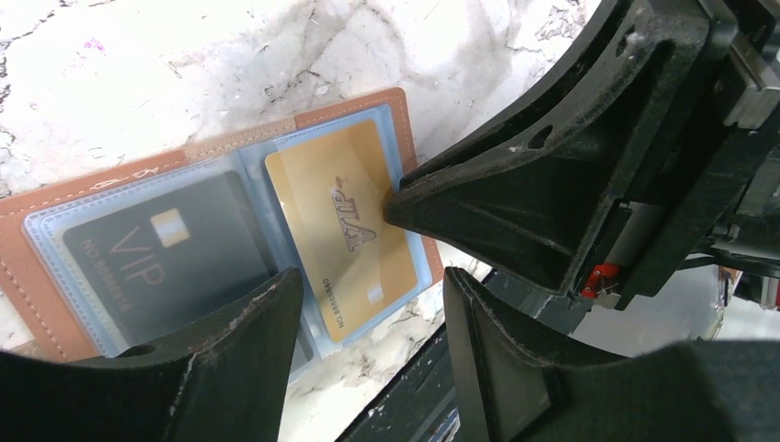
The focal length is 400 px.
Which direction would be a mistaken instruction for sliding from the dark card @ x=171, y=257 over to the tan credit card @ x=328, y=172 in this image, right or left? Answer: left
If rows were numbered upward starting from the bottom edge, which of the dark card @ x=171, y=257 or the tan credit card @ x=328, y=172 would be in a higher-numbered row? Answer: the tan credit card
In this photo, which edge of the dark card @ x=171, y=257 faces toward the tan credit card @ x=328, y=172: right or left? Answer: right
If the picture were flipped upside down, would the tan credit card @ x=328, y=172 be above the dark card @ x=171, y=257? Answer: no
